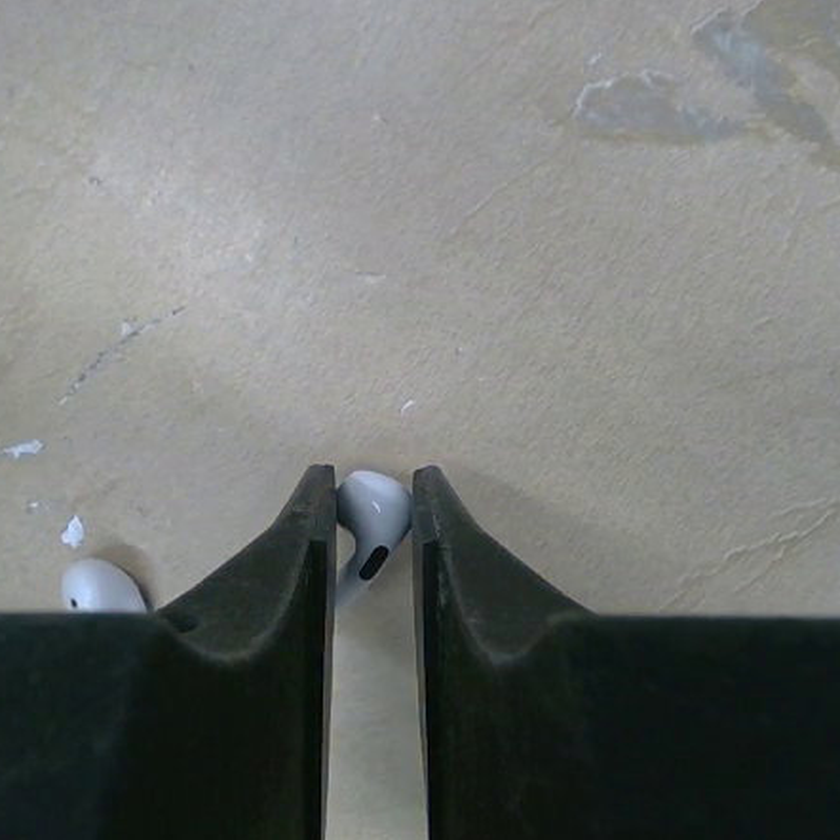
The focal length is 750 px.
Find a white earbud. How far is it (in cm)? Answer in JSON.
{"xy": [97, 584], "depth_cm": 16.2}
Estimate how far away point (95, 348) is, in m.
0.17
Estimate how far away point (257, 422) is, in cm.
16.3
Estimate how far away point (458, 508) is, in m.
0.12
